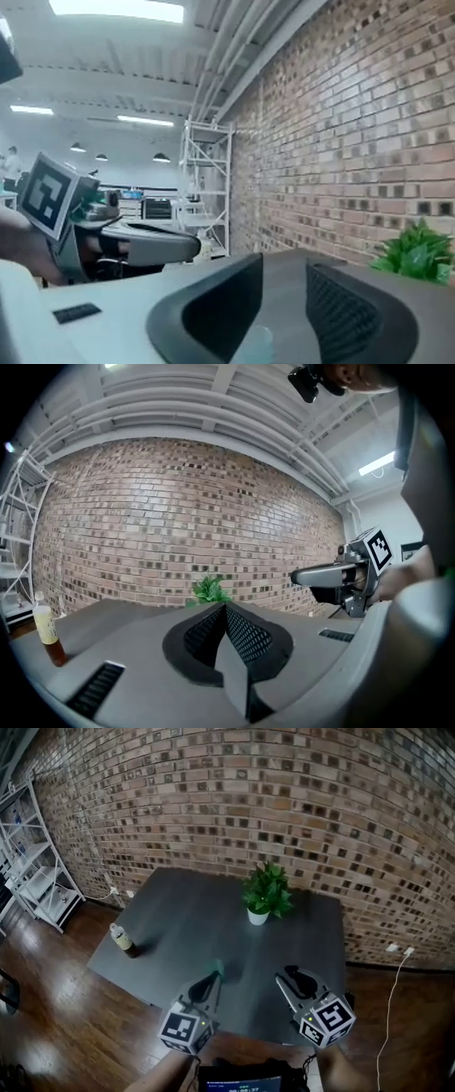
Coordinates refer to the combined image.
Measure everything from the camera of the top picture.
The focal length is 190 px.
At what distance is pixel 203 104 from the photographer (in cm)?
325.5

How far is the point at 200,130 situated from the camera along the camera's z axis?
256.4 cm

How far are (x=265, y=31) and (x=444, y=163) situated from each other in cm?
228.7

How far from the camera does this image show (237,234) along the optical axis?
2212mm

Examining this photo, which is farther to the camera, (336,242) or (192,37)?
(192,37)

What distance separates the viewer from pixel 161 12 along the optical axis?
113.9 centimetres

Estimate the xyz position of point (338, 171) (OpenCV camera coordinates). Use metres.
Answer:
(0.524, -0.045, 0.805)

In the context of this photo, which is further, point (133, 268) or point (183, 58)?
point (183, 58)

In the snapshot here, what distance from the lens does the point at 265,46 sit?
168.5 centimetres

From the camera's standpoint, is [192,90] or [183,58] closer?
[183,58]

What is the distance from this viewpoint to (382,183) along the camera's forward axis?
0.573 metres

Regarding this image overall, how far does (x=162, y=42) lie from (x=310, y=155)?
2066 millimetres

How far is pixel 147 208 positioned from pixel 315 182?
187.07 inches

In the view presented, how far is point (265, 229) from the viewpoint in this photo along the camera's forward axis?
1.542 meters

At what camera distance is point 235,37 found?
153.1cm

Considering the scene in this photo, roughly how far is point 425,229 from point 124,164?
513.8 cm

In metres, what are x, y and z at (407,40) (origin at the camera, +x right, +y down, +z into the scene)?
(0.653, -0.551, 0.391)
